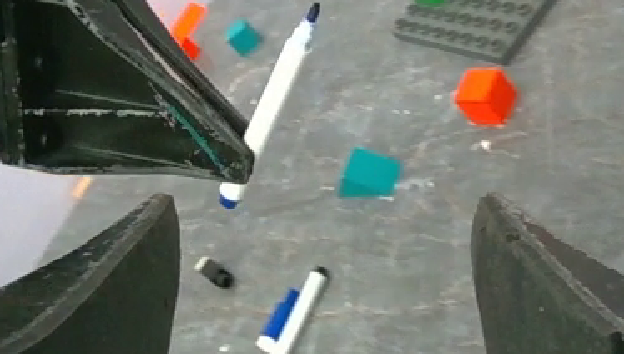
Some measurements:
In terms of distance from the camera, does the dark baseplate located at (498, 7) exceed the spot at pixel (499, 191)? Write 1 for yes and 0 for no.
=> 1
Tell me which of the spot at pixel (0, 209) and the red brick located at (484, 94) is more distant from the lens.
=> spot at pixel (0, 209)
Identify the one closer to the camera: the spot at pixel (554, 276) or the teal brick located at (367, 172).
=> spot at pixel (554, 276)
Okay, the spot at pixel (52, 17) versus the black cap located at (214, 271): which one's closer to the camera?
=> spot at pixel (52, 17)
